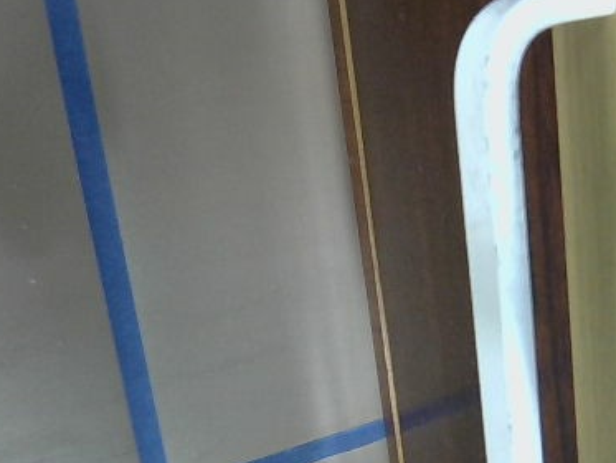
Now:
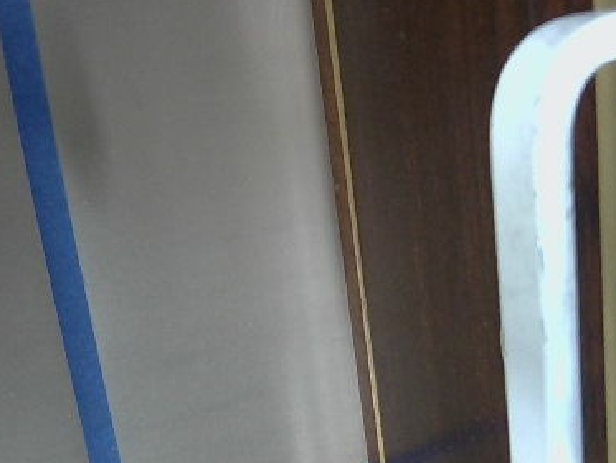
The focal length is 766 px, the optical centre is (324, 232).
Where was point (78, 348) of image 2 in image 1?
[118, 303]
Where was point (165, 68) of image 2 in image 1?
[194, 51]
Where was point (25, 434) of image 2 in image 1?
[71, 379]
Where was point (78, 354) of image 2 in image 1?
[118, 309]
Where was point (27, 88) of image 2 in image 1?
[72, 70]
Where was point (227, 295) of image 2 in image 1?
[250, 258]
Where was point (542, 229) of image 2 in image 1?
[496, 168]
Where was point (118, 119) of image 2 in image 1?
[152, 98]
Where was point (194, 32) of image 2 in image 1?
[219, 18]
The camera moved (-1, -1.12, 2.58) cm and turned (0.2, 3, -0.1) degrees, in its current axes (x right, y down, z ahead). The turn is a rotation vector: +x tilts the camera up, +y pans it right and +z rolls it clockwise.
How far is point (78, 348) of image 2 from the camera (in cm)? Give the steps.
Match in image 1: (118, 303)
Lens distortion: small
With the camera's turn undone = (118, 303) rotated by (-0.2, -3, 0.1) degrees = (74, 306)
Shift in y = 306 - 348 = -42 px
Pixels from centre = 306 - 232 = 74 px
Depth = (focal length * move down - pixels from centre * move ahead) / shift = (766 * (-1.12) - 74 * 2.58) / (-42) = (-857.92 - 190.92) / (-42) = -1048.84 / (-42) = 25.0 cm
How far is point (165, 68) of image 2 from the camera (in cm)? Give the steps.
Match in image 1: (194, 51)
Lens distortion: small
With the camera's turn undone = (194, 51) rotated by (-0.2, -3, 0.1) degrees = (153, 52)
Shift in y = 52 - 68 = -16 px
Pixels from centre = 52 - 232 = -180 px
Depth = (focal length * move down - pixels from centre * move ahead) / shift = (766 * (-1.12) - (-180) * 2.58) / (-16) = (-857.92 - (-464.4)) / (-16) = -393.52 / (-16) = 24.6 cm
